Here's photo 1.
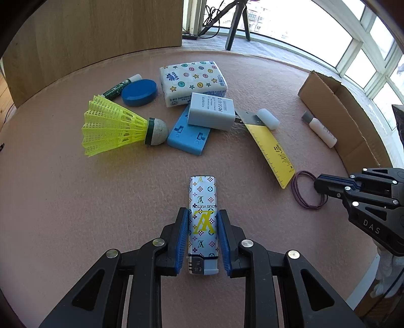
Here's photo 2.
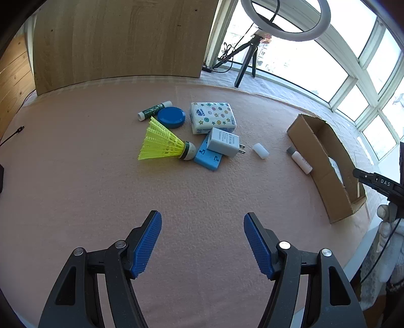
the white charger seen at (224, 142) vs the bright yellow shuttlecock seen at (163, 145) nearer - The bright yellow shuttlecock.
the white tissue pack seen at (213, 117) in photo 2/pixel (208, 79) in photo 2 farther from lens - Pixel (208, 79) in photo 2.
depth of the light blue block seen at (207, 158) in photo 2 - 9.1 inches.
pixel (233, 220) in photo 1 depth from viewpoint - 5.2 inches.
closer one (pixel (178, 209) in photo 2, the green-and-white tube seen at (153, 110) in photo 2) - Pixel (178, 209) in photo 2.
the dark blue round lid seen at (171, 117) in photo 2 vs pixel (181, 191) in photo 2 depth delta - 2.0 inches.
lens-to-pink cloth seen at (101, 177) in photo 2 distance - 7.2 inches.
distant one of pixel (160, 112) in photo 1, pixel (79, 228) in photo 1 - Pixel (160, 112) in photo 1.
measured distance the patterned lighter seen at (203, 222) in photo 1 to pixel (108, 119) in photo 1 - 4.5 inches.
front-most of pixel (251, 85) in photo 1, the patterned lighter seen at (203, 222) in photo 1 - The patterned lighter seen at (203, 222) in photo 1.
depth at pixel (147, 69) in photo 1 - 8.5 inches.
